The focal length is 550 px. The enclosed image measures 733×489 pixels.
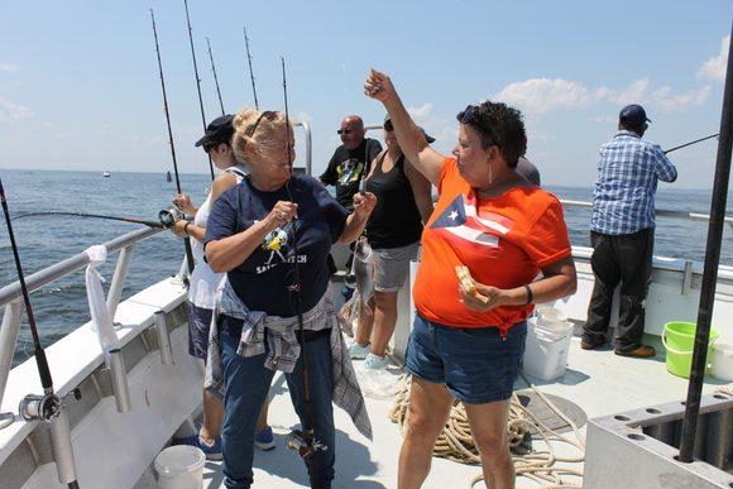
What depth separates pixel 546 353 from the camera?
4.00 meters

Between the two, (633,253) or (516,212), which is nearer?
(516,212)

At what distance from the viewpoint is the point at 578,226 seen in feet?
61.9

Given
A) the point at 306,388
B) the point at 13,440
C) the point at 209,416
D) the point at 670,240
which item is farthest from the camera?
the point at 670,240

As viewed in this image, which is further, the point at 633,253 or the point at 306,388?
the point at 633,253

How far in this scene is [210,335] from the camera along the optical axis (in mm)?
2395

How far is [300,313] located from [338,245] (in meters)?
3.27

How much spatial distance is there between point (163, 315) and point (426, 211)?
1.79 m

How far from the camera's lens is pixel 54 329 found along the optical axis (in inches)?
317

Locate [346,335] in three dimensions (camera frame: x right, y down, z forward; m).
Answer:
(-0.17, 0.80, 4.84)

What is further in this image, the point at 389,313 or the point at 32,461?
the point at 389,313

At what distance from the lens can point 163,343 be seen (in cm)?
296

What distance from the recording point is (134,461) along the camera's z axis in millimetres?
2532

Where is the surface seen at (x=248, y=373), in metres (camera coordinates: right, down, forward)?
(-0.48, 0.52, 2.24)

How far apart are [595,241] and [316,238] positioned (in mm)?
3249

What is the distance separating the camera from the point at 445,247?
203 centimetres

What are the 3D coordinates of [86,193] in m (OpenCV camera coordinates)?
(-16.76, -3.03, 32.97)

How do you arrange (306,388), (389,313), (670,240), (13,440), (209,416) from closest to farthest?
(13,440)
(306,388)
(209,416)
(389,313)
(670,240)

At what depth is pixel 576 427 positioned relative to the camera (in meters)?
3.34

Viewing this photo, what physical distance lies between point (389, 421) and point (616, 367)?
82.0 inches

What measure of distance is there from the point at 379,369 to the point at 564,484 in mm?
1577

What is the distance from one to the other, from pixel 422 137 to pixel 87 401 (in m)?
1.85

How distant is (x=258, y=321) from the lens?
2146 mm
